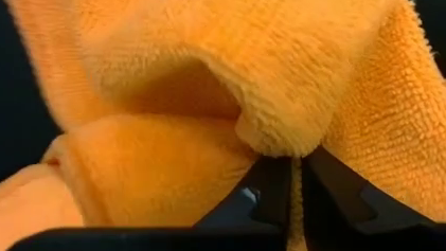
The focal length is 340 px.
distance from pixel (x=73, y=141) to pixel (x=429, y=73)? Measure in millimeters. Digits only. 109
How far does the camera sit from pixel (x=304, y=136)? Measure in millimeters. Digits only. 92
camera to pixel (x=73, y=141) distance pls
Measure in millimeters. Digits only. 116
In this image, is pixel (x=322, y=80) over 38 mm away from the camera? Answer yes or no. yes
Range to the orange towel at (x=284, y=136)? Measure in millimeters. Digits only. 91
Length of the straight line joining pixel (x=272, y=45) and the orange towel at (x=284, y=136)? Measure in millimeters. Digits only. 24
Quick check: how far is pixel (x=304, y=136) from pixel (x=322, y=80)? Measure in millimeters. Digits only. 16
